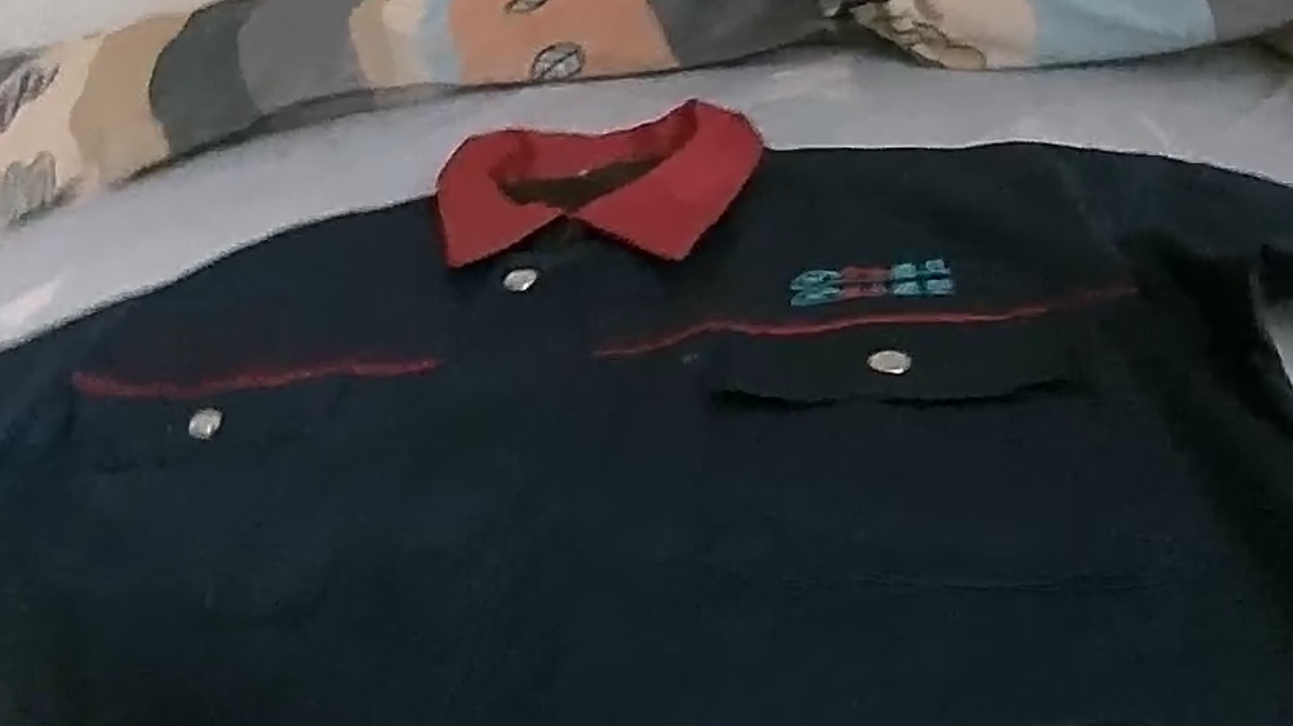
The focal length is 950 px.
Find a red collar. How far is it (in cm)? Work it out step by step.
Position in the image: (699, 148)
Edges: (438, 219), (755, 169)
Size in pixels = √((755 − 438)² + (219 − 169)²) = 321 px
Actual size ≈ 16.3 cm
Depth = focal length × actual size ÷ size in pixels = 950 × 16.3 ÷ 321 = 48.2 cm
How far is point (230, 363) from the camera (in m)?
0.403
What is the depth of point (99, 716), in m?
0.253
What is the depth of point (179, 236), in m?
0.624
